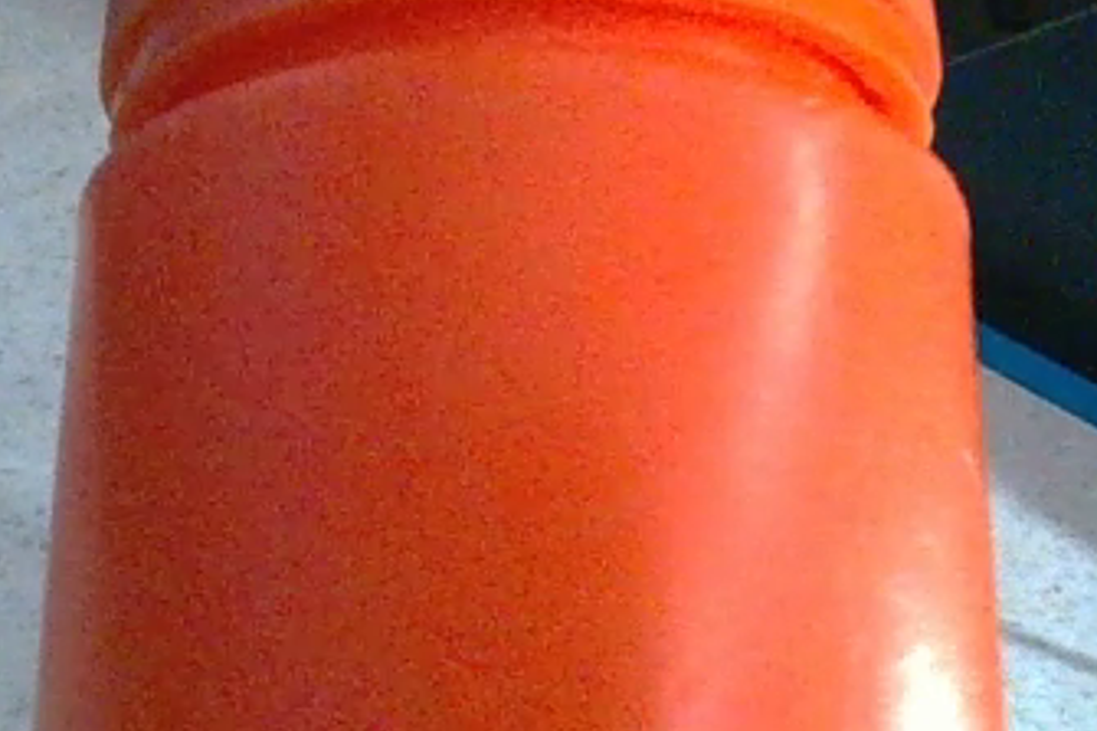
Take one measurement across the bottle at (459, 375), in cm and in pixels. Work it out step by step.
Physical span ≈ 5.2 cm
Edge pixels: (70, 375), (977, 375)
Span in the image = 977 - 70 = 907 px
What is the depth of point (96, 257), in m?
0.072
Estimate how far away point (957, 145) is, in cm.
65.2
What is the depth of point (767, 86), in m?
0.065
